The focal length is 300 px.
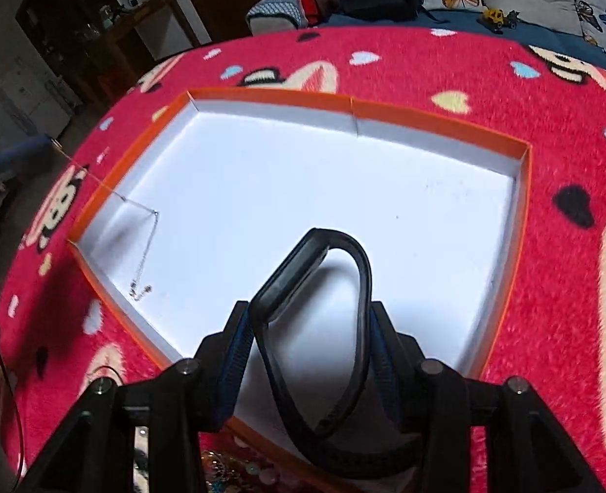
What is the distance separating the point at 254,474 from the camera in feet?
0.380

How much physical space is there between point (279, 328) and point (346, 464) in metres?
0.076

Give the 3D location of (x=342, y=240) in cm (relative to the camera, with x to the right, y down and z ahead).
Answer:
(1.7, -0.3, 12.9)

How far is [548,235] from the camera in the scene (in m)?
0.130

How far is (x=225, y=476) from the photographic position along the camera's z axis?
0.116m

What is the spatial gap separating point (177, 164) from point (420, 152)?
0.199 m

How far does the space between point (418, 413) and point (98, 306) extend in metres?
0.237

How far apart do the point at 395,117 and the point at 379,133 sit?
2.0 cm

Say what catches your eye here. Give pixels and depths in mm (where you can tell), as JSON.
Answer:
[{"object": "red cartoon-print cloth", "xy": [482, 76], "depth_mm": 197}, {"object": "orange-walled tray", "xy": [524, 189], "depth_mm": 121}, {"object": "black band", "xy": [362, 301]}]

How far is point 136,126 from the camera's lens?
333 mm

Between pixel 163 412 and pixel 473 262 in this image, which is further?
pixel 473 262

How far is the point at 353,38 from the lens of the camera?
28.1 centimetres

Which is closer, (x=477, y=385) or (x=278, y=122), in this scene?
(x=477, y=385)

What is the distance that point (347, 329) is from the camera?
0.140 metres

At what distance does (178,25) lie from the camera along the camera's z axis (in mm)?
1886

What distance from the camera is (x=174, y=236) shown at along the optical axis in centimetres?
20.3

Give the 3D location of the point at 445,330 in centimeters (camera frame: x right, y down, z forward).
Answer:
(6.6, 4.0, 12.6)

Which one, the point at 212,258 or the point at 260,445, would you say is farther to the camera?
the point at 212,258
